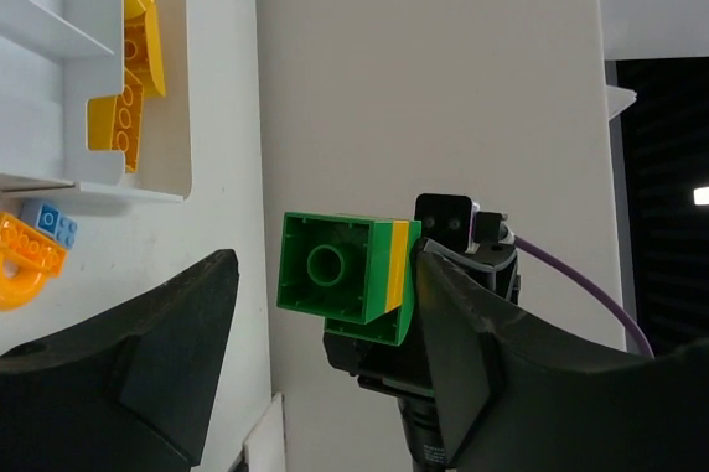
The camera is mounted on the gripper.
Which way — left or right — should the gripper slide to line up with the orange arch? left
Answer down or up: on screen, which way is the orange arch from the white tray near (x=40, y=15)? down
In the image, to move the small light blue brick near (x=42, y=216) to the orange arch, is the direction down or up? down
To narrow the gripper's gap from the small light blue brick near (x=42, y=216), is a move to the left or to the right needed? left
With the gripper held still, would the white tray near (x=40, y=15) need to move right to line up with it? yes
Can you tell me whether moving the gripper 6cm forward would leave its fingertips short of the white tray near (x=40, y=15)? yes
